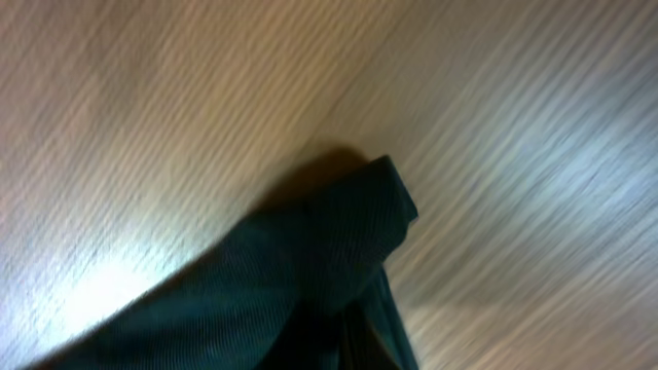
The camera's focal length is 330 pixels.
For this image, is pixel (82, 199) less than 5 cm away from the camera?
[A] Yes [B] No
[B]
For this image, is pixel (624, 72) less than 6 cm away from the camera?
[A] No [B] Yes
[A]
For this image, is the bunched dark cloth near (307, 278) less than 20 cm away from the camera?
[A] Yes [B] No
[A]
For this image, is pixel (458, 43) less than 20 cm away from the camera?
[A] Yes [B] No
[A]
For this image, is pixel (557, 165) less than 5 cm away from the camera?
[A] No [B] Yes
[A]
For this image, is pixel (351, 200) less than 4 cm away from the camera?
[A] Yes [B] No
[B]
